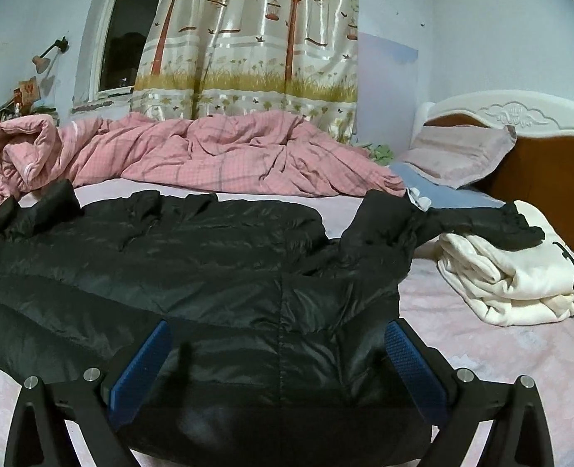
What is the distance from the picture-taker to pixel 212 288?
0.566ft

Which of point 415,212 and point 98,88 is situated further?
point 98,88

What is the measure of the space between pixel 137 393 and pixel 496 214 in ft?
1.617

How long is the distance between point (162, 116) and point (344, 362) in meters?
1.345

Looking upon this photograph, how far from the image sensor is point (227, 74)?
1.089m

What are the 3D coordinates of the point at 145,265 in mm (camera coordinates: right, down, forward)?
(-114, 25, 182)

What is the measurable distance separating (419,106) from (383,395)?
1.620 meters

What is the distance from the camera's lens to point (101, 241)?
0.286m

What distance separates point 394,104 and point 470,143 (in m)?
0.699

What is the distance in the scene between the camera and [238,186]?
58.4 cm

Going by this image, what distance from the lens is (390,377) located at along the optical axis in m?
0.127

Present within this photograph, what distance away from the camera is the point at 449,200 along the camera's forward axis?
0.584m

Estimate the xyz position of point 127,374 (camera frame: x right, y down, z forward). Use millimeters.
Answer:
(-51, 45, 62)

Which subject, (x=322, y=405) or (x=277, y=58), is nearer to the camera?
(x=322, y=405)

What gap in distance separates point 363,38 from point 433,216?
1.342 m

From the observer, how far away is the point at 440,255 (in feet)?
1.239

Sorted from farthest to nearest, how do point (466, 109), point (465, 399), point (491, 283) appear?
point (466, 109) > point (491, 283) > point (465, 399)

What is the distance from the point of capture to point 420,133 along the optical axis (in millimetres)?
1148

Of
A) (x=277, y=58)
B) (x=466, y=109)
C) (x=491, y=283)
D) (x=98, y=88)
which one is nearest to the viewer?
(x=491, y=283)

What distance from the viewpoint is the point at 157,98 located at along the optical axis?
3.463 ft

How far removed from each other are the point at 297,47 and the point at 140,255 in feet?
4.293

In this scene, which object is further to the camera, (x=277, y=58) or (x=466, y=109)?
(x=277, y=58)

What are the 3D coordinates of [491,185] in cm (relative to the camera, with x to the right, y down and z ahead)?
(78.2, -19.4, 73.1)
